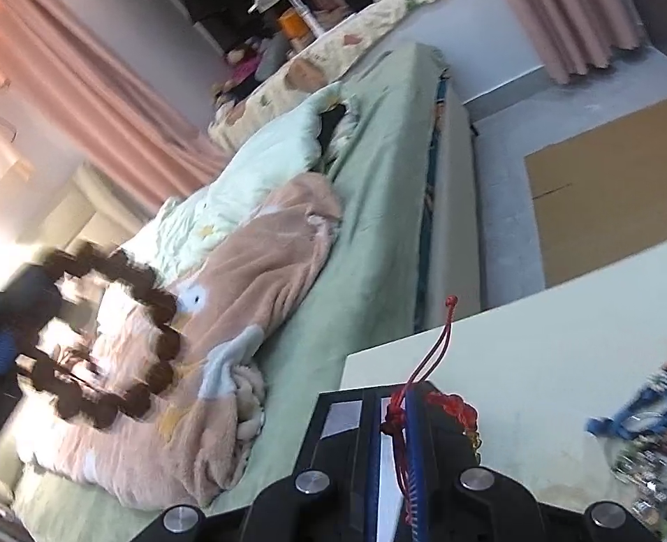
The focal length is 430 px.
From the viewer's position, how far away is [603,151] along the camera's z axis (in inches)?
40.79

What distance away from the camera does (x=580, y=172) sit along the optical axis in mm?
1055

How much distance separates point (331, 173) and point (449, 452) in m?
0.841

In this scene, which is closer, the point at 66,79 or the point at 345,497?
the point at 345,497

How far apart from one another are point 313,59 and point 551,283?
1.372 m

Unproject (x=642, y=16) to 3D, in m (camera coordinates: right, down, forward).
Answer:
(1.119, -0.997, 1.094)

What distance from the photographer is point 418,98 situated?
3.578 feet

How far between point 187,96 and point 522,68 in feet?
5.693

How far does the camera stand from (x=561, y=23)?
117.7 centimetres

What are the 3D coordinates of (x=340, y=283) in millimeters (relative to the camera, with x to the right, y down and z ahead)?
(9, 18, 589)

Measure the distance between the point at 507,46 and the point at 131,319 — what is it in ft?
5.468

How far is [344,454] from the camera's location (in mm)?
93

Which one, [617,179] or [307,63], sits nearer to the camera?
[617,179]

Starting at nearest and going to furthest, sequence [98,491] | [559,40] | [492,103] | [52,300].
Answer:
[52,300] → [98,491] → [559,40] → [492,103]

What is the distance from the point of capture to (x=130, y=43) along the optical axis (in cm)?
194.4

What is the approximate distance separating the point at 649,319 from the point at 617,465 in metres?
0.108

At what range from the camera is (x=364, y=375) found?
0.413 m

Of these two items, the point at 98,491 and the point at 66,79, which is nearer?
the point at 98,491

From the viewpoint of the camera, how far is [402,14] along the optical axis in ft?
4.810

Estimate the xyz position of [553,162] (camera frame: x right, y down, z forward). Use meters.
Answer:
(0.667, -0.344, 1.170)

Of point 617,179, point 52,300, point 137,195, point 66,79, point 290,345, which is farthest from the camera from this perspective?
point 137,195

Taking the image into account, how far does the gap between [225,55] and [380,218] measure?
7.902 ft

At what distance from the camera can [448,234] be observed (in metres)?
0.849
